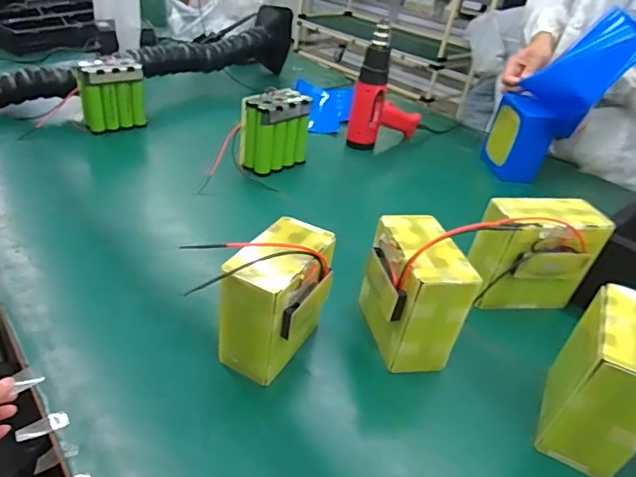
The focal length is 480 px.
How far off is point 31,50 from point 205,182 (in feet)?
3.627

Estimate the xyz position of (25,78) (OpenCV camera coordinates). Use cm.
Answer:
(-70.9, -38.9, 111.8)

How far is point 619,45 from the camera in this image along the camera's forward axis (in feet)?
3.189

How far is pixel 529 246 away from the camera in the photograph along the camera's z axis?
2.216 feet

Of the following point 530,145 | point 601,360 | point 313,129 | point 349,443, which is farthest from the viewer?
point 313,129

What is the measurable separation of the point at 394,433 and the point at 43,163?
95.8 cm

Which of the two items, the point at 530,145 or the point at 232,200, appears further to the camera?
the point at 530,145

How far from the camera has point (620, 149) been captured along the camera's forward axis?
3.840ft

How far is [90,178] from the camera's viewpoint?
1.085m

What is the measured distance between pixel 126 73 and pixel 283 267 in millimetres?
783

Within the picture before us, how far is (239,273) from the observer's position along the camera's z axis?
0.493 metres

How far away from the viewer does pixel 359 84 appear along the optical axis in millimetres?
1132

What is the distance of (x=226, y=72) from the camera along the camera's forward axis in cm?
162.1

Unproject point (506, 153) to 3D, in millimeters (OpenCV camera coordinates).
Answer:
(386, -174, 1097)

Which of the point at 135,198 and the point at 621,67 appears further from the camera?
the point at 135,198

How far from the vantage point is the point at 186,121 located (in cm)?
121.6

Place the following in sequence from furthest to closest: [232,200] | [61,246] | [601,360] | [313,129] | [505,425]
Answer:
[313,129] → [232,200] → [61,246] → [505,425] → [601,360]

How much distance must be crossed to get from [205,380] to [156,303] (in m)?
0.175

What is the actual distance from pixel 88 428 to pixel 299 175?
0.717m

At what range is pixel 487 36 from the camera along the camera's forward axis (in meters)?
2.474

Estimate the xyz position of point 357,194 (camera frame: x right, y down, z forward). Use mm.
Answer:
(78, -91, 1058)

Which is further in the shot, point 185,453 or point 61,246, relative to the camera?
point 61,246

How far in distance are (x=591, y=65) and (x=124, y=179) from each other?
0.987 metres
